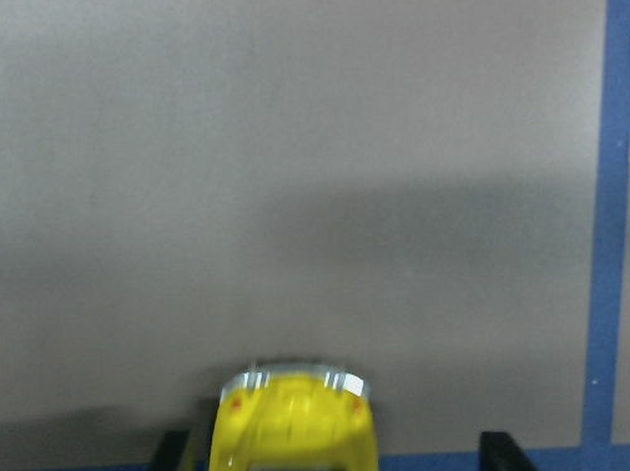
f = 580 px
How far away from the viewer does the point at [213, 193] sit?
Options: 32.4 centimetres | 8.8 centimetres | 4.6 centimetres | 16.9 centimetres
16.9 centimetres

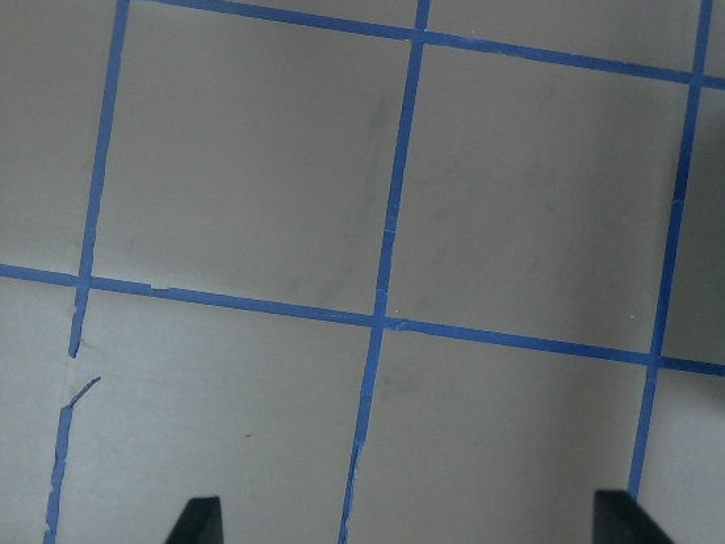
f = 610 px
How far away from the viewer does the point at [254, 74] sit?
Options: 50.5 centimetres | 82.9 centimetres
50.5 centimetres

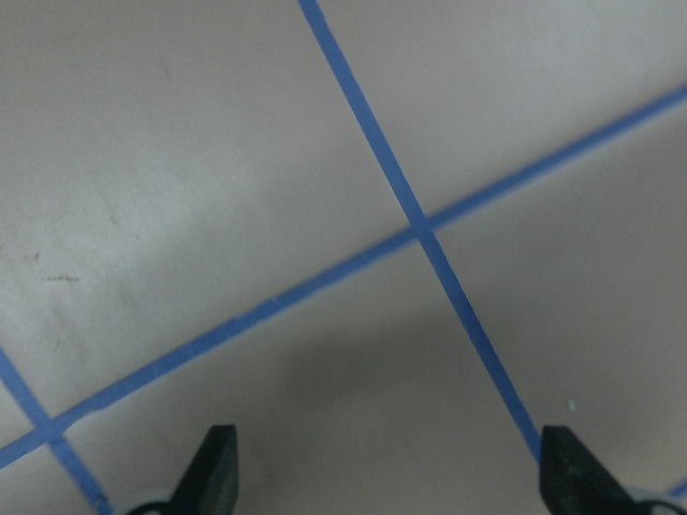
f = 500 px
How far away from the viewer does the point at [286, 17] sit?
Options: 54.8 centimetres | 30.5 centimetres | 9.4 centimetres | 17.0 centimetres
30.5 centimetres

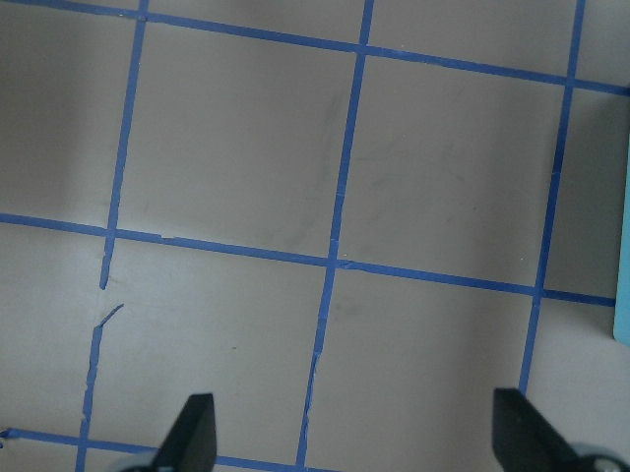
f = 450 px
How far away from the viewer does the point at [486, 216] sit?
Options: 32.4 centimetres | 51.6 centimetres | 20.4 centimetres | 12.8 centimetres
51.6 centimetres

